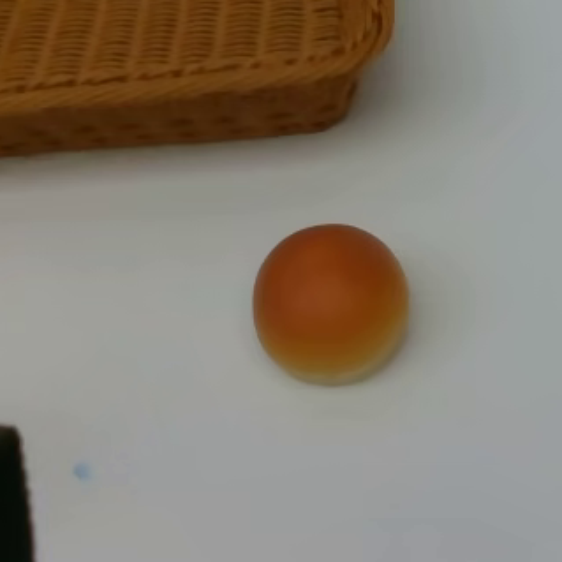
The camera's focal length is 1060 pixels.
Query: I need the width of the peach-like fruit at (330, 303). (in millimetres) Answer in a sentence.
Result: The width across the peach-like fruit at (330, 303) works out to 64 millimetres.
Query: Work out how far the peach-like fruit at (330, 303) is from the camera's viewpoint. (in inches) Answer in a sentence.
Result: Relative to the camera, the peach-like fruit at (330, 303) sits at a depth of 16.4 inches.
